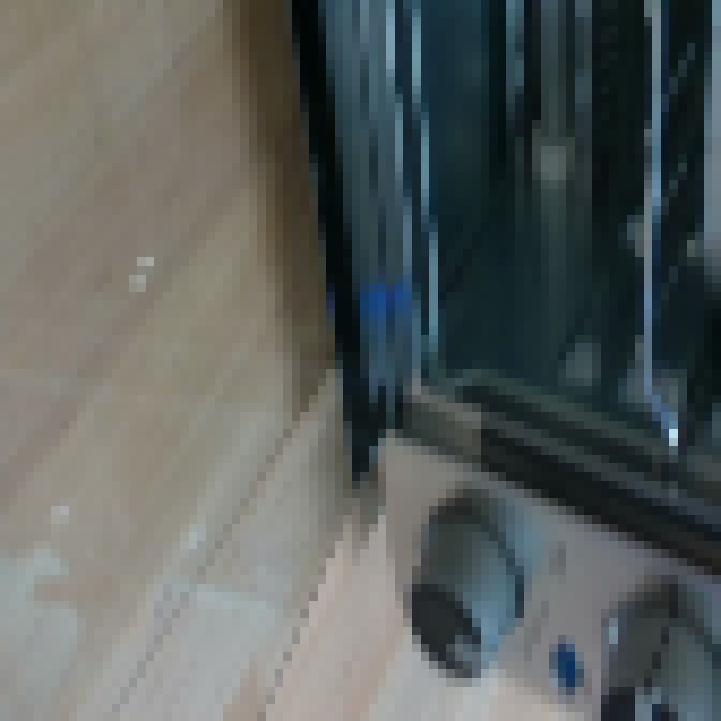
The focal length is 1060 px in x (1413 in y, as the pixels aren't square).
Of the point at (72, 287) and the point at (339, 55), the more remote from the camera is the point at (339, 55).
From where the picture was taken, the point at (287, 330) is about 318 mm away.
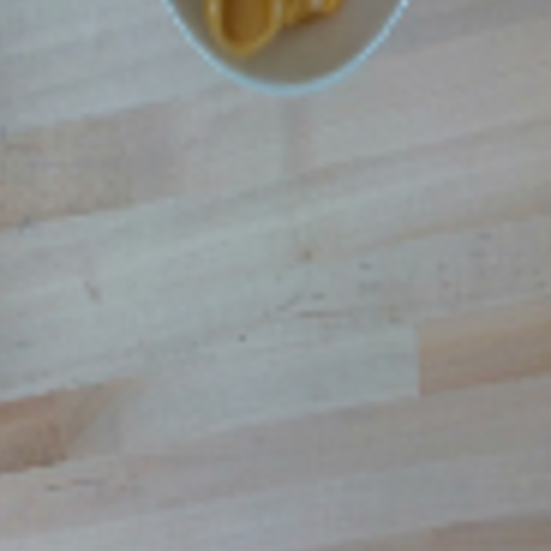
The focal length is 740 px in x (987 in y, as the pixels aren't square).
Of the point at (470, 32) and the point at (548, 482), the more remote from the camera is the point at (548, 482).
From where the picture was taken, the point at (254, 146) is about 344 mm away.
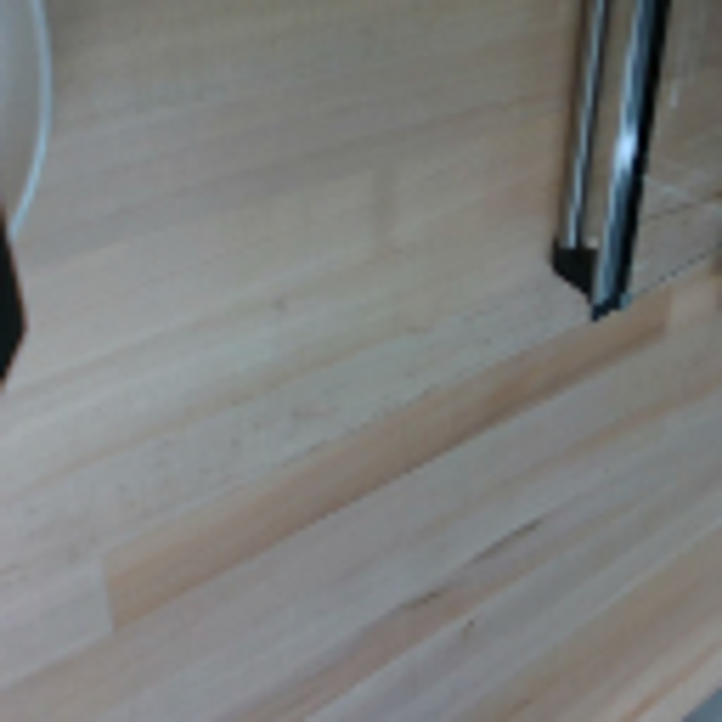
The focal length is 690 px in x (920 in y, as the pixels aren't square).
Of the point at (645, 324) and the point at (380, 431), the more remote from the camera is the point at (645, 324).
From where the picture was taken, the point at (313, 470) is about 383 mm away.
